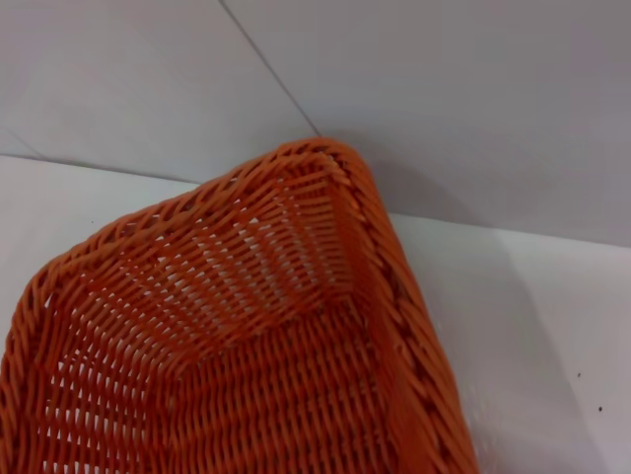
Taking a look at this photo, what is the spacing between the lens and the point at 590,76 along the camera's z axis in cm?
19.4

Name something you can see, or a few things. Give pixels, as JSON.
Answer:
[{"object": "basket", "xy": [256, 327]}]

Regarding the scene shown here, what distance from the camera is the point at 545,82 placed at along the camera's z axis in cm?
20.4

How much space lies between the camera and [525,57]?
0.197m

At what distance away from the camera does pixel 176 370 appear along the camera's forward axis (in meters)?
0.359

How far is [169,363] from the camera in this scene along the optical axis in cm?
35.7

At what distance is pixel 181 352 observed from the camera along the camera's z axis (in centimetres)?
35.8
